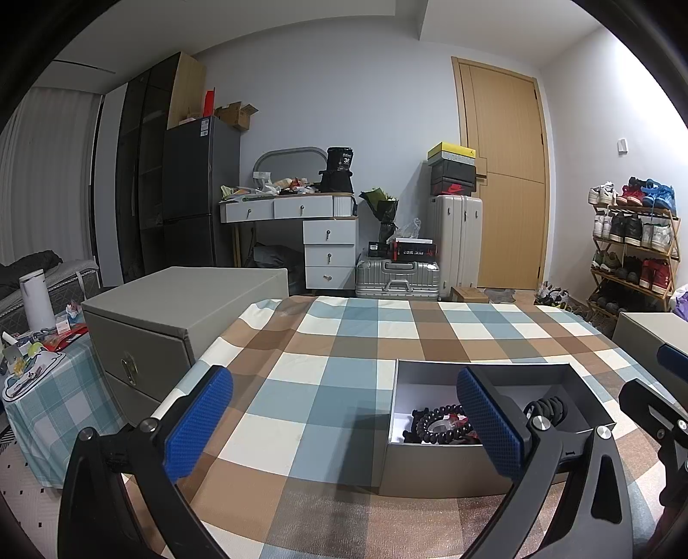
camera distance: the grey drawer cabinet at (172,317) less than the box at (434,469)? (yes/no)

No.

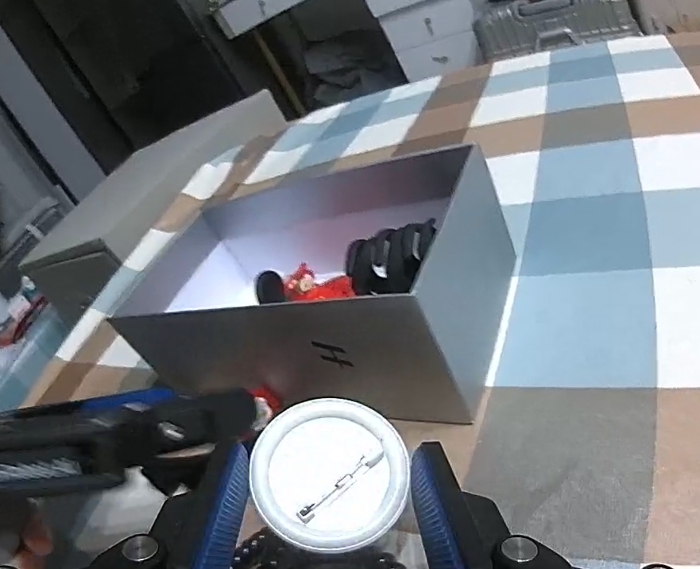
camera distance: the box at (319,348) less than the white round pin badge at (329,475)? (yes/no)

No.

